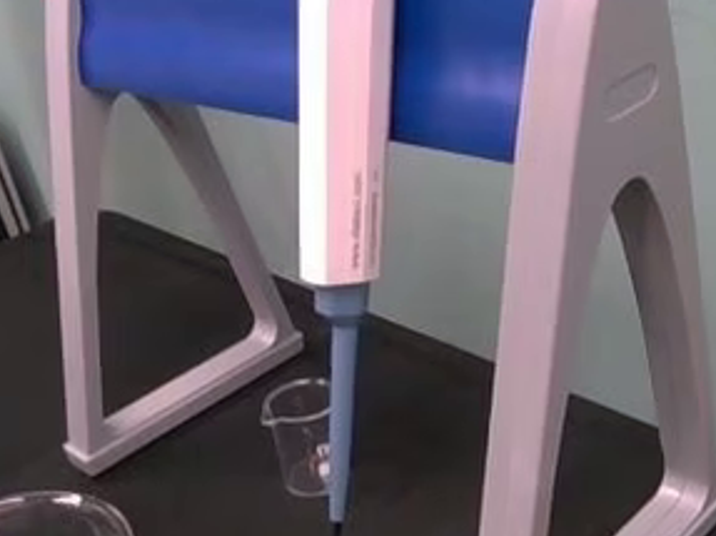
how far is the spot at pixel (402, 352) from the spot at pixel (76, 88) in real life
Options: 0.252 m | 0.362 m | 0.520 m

0.252 m

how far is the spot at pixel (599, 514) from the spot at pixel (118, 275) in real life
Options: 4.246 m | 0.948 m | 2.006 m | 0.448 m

0.448 m

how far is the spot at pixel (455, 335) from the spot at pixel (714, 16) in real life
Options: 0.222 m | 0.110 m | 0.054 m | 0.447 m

0.447 m

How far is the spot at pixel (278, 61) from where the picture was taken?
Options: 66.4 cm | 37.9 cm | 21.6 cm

37.9 cm

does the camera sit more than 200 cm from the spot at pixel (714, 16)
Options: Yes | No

No

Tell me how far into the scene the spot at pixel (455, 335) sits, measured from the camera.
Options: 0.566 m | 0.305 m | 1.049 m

1.049 m

